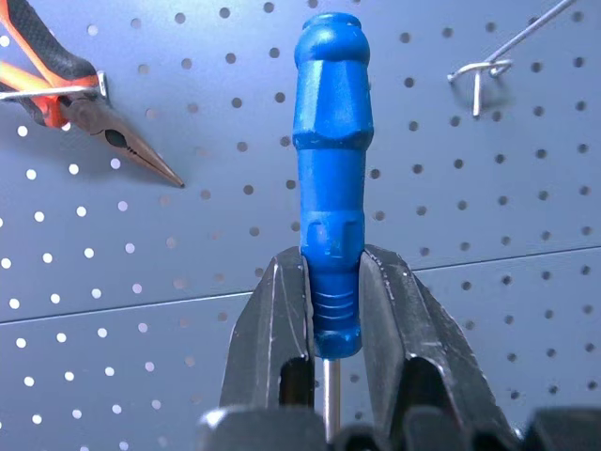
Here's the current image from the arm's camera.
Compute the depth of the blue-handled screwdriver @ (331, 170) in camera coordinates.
8.9 centimetres
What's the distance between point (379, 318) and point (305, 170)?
4.0 centimetres
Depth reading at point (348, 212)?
9.1 centimetres
